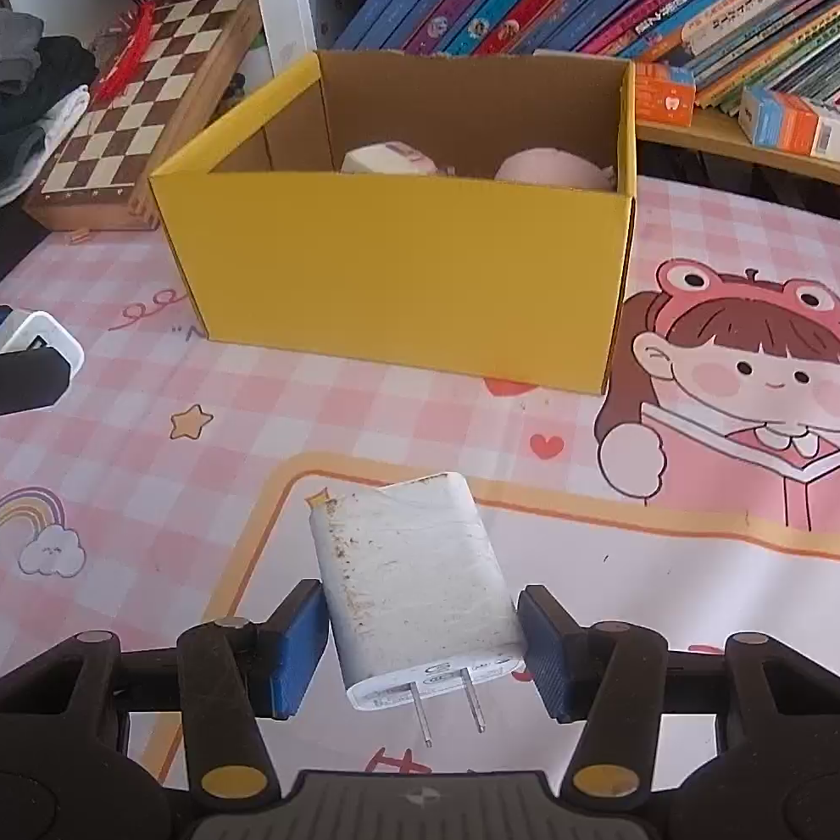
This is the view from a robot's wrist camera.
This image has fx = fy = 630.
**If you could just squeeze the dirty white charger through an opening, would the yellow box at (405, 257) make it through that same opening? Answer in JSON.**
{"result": "no"}

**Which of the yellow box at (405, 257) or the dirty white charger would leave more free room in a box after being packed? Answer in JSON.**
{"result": "the dirty white charger"}

